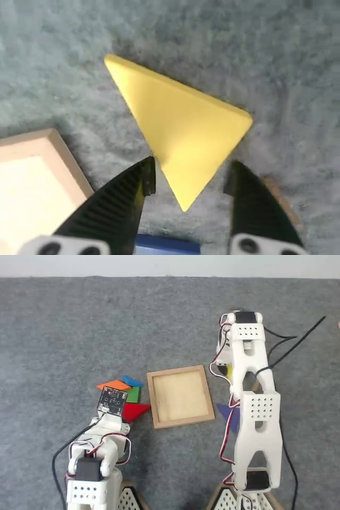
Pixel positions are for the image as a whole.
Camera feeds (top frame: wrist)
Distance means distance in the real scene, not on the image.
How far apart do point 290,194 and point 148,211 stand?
8.8 cm

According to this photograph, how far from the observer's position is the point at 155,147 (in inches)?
4.60

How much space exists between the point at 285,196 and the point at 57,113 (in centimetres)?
13.7

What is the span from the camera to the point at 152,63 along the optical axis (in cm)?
10.5

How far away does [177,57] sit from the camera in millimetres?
103

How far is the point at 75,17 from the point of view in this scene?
0.314ft

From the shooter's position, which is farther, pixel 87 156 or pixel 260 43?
pixel 87 156

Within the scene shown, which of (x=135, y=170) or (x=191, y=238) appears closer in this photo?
(x=135, y=170)

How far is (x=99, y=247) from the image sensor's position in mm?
72

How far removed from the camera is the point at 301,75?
107 millimetres

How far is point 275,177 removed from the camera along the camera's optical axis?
0.455 feet

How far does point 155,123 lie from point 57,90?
0.048m

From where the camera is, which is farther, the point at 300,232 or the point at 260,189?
the point at 300,232

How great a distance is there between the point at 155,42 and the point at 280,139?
80 millimetres

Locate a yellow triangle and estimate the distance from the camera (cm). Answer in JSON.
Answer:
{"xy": [175, 120], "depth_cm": 10.8}

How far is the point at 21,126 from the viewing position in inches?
4.81

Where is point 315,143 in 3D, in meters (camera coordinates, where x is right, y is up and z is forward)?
(0.073, -0.008, 0.126)

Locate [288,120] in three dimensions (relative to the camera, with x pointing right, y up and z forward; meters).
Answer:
(0.056, 0.004, 0.119)
